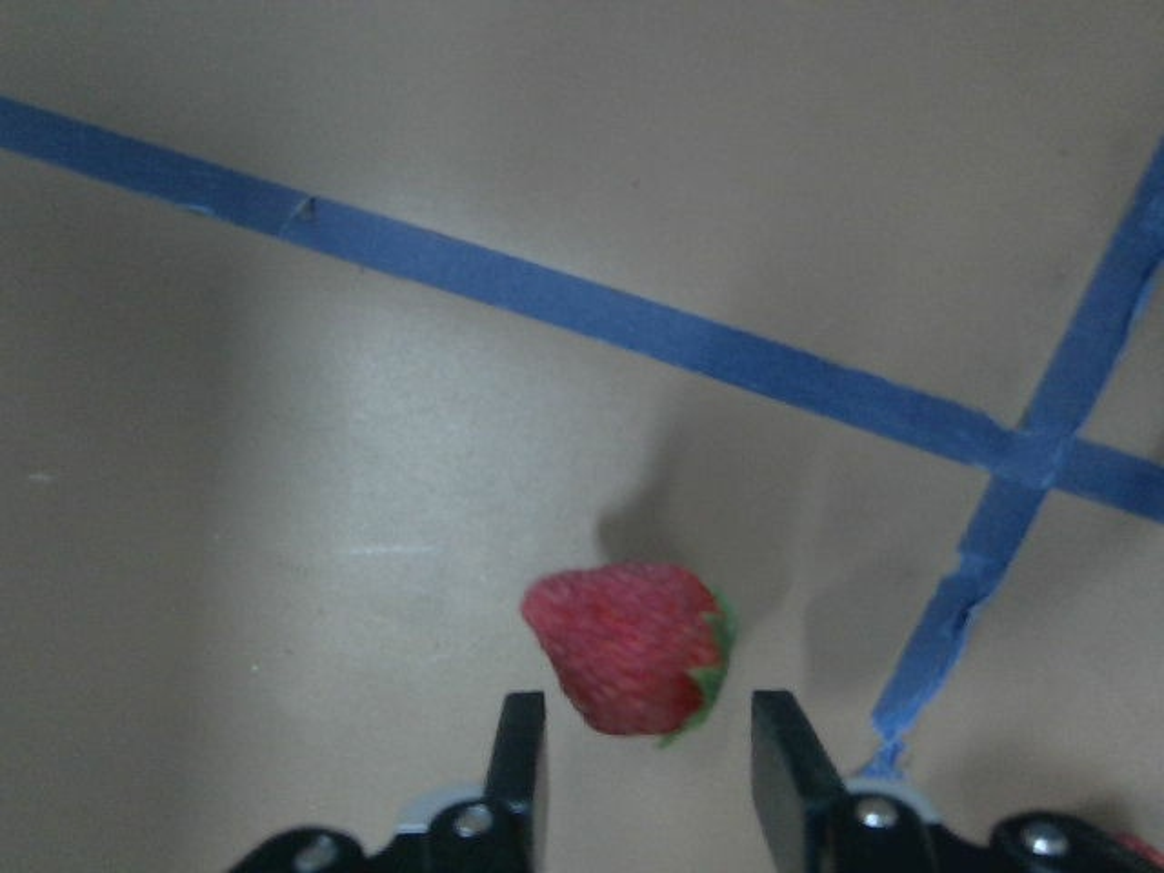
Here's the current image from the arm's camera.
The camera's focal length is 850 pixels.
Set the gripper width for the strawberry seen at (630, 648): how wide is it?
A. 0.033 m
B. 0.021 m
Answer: A
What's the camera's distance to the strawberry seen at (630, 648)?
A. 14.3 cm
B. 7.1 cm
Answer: A
